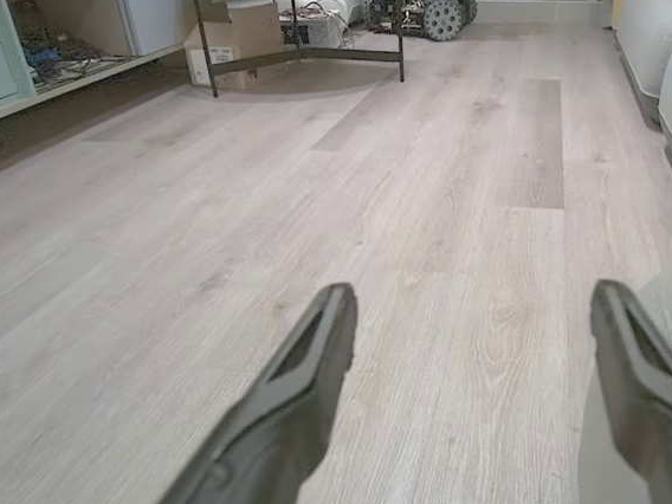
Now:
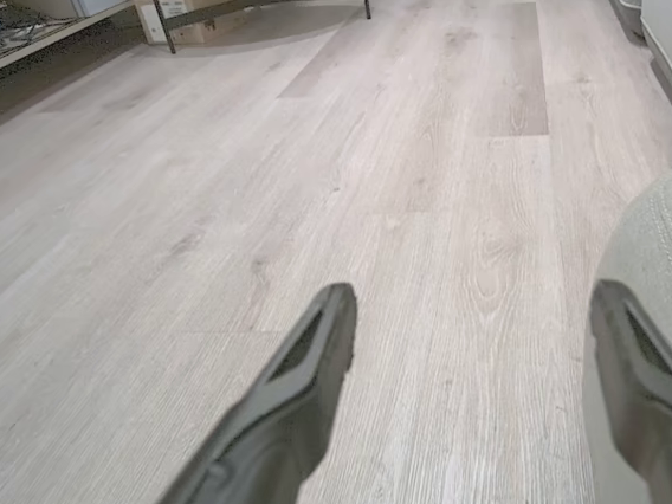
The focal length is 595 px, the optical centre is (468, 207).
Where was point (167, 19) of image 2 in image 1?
[213, 65]
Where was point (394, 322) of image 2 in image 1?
[403, 378]
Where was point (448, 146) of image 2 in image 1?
[467, 212]
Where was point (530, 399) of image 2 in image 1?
[527, 466]
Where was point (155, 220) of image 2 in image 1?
[185, 256]
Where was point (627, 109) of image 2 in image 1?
[640, 192]
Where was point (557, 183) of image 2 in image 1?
[568, 259]
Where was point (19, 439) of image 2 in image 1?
[40, 455]
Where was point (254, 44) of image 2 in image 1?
[291, 95]
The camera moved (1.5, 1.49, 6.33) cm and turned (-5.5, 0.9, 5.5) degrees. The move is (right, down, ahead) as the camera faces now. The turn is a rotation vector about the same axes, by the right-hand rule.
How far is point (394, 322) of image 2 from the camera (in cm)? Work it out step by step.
In image 1: (403, 378)
Lens distortion: small
With the camera's turn undone = (403, 378) rotated by (5.5, -0.9, -5.5) degrees = (409, 324)
Shift in x = 409 − 394 = 15 px
Pixels from centre = 409 − 468 = -59 px
Depth = (focal length × move right − pixels from centre × move ahead) / shift = (595 × 1.5 − (-59) × 6.33) / 15 = (892.5 − (-373.47)) / 15 = 1265.97 / 15 = 84.4 cm
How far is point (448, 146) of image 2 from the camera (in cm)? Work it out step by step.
In image 1: (467, 212)
Lens distortion: small
With the camera's turn undone = (467, 212) rotated by (5.5, -0.9, -5.5) degrees = (455, 155)
Shift in y = 155 − 146 = 9 px, too small to triangulate
Depth ≈ 131.9 cm
